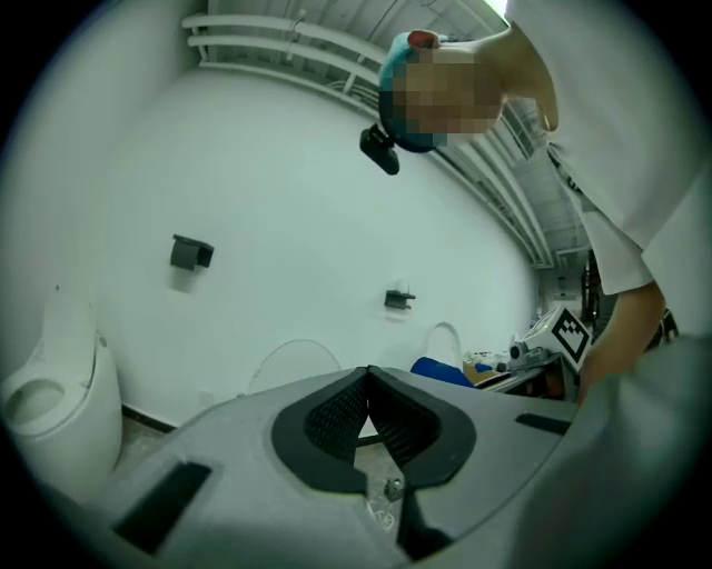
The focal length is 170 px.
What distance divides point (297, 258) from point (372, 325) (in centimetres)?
55.7

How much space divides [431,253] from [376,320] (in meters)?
0.671

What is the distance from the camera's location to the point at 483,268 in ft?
5.148

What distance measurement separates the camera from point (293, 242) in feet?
2.623

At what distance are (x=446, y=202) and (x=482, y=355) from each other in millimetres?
1473

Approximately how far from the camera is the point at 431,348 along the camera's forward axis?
0.933 meters

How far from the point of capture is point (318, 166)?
2.855 ft

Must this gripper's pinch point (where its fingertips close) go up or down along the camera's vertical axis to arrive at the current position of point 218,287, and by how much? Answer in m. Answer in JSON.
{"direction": "up", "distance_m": 0.046}

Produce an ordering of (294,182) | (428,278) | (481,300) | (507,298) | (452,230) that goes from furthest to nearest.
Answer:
1. (507,298)
2. (481,300)
3. (452,230)
4. (428,278)
5. (294,182)

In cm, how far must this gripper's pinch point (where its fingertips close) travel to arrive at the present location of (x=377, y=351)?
94.2

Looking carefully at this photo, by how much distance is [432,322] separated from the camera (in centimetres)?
118.5

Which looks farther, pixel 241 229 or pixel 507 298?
pixel 507 298

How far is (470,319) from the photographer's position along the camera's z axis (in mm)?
1412

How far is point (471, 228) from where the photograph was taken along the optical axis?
1.504 meters

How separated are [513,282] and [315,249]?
2.800 meters

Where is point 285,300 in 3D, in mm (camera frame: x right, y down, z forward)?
(-362, 73, 772)

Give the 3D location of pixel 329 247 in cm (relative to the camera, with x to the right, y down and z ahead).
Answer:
(-16.3, -20.7, 88.2)

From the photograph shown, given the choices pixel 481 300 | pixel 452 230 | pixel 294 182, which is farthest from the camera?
pixel 481 300

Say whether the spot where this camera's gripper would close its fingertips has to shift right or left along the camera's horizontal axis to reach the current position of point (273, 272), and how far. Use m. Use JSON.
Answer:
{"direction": "left", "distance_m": 0.426}

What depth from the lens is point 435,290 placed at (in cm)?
121.1

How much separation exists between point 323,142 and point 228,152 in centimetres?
58.0

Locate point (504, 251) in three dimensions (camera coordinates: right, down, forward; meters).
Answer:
(2.012, -0.475, 1.901)

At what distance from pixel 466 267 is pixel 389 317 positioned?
973mm

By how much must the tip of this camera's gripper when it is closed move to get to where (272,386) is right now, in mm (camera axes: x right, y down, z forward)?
(-287, 266, 340)

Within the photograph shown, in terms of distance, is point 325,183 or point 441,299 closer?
point 325,183

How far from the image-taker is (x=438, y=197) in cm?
131.2

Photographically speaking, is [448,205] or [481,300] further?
[481,300]
